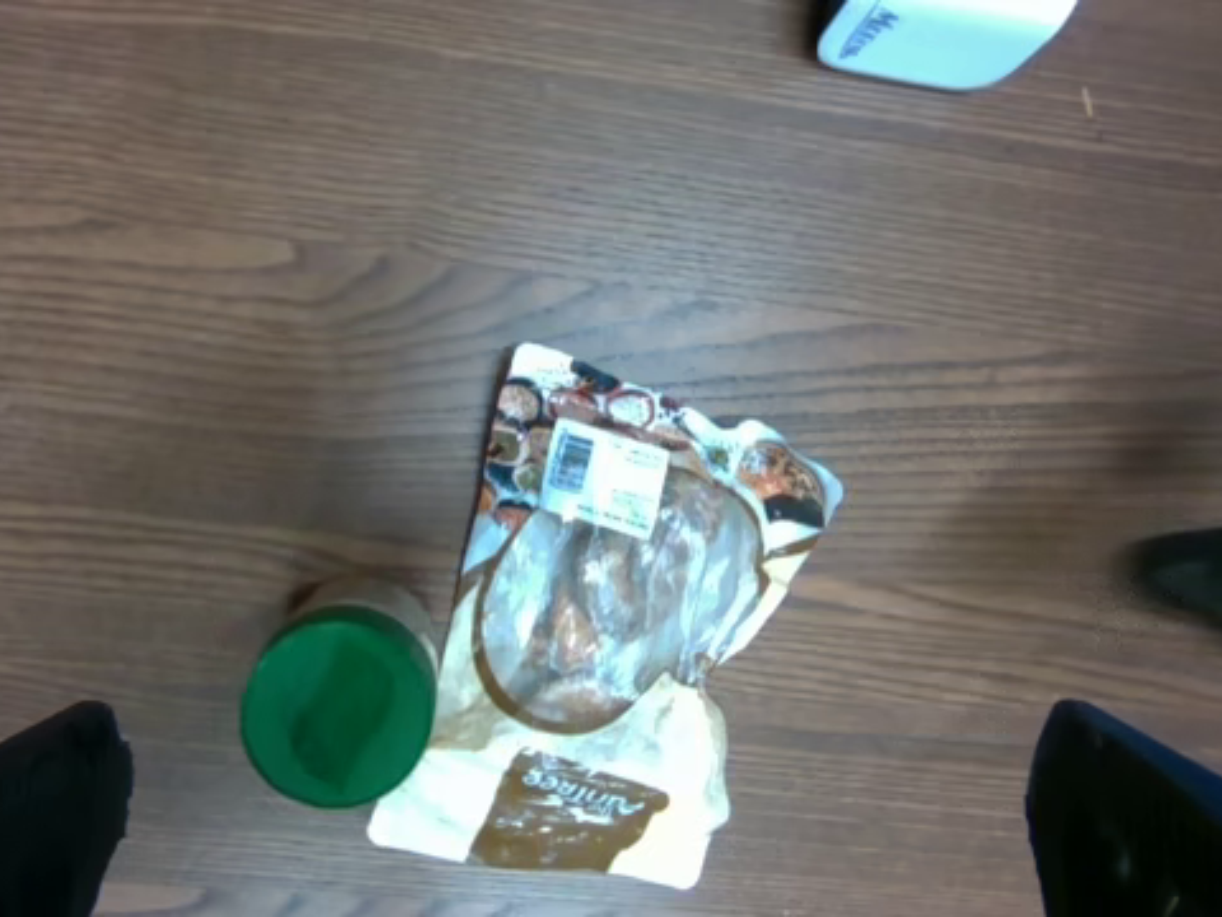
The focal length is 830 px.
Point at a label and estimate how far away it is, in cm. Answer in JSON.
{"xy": [609, 469], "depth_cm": 34.3}
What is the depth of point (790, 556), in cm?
36.4
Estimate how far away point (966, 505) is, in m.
0.39
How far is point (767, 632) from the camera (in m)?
0.38
